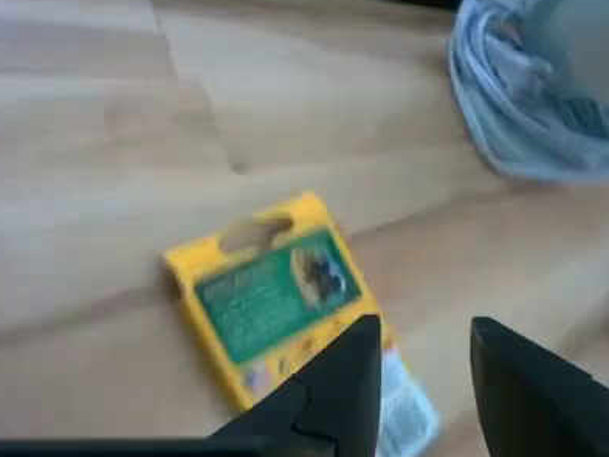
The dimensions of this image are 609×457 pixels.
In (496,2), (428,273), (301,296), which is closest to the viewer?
(301,296)

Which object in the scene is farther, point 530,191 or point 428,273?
point 530,191

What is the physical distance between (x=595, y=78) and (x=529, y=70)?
0.122 feet

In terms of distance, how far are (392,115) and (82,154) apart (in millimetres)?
154

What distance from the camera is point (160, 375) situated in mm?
169

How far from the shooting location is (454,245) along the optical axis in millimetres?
257

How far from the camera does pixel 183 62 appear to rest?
21.8 cm

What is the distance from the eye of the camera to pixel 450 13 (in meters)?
0.333

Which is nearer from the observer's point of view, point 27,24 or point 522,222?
point 27,24

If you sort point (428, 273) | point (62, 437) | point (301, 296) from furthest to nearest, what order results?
point (428, 273), point (301, 296), point (62, 437)

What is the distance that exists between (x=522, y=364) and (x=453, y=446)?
0.158 m

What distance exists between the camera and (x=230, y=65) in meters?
0.229

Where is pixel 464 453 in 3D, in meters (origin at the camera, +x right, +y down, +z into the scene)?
(0.071, 0.101, 0.212)

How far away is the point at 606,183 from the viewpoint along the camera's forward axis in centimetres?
36.4

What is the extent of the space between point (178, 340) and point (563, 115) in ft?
0.867

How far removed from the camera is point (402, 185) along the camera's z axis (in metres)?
0.254

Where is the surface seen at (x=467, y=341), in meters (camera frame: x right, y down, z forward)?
(0.080, 0.056, 0.237)

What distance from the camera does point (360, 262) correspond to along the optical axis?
0.224m

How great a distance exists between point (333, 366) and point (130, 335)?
0.109 meters

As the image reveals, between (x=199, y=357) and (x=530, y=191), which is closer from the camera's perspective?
(x=199, y=357)

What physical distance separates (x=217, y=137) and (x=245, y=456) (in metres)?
0.188

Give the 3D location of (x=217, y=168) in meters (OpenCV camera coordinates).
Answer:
(-0.033, -0.024, 0.207)

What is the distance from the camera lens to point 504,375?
0.078 meters
